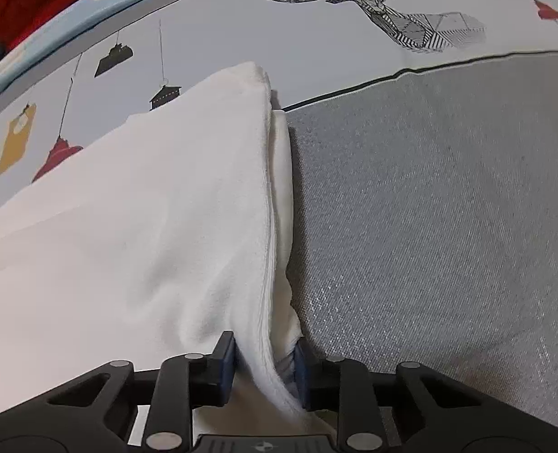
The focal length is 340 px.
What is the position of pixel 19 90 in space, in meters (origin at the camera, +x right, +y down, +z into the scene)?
(-0.442, -0.254, 0.429)

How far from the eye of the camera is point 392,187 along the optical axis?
19.6 centimetres

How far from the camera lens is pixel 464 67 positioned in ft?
0.753

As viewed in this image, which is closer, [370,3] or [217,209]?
[217,209]

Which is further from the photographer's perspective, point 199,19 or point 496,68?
point 199,19

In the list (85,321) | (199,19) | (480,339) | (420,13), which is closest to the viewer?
(480,339)

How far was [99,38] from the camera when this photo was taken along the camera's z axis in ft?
1.352

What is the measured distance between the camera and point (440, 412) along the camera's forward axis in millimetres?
59

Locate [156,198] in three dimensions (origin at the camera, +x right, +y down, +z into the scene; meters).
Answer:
(-0.072, -0.018, 0.191)

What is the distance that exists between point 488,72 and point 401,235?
179mm

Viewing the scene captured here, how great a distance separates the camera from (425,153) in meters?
0.201

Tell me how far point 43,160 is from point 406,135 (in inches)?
13.82

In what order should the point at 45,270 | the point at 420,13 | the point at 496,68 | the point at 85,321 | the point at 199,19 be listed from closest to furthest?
1. the point at 85,321
2. the point at 45,270
3. the point at 496,68
4. the point at 420,13
5. the point at 199,19

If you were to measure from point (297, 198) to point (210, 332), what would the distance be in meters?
0.099

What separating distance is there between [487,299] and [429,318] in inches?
1.40

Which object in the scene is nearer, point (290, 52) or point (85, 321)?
point (85, 321)

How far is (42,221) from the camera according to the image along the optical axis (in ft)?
0.710

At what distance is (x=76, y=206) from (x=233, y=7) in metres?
0.295

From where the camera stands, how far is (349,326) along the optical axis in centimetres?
16.7

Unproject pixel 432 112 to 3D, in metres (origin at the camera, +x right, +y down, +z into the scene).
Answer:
(0.109, -0.084, 0.215)

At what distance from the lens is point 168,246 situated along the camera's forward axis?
6.63 inches

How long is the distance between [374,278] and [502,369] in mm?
88

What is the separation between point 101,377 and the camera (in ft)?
0.248
